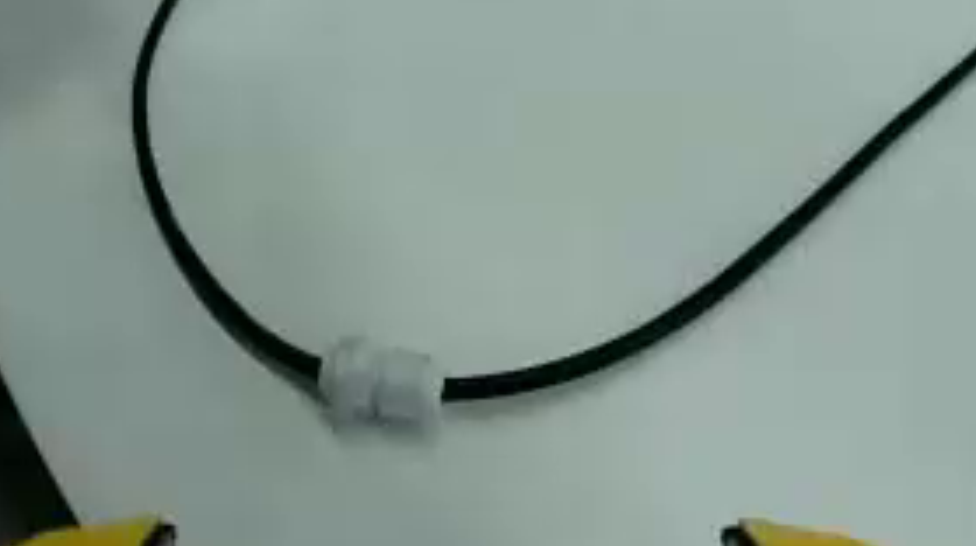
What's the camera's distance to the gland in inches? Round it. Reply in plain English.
8 inches or so.
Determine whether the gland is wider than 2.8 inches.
no
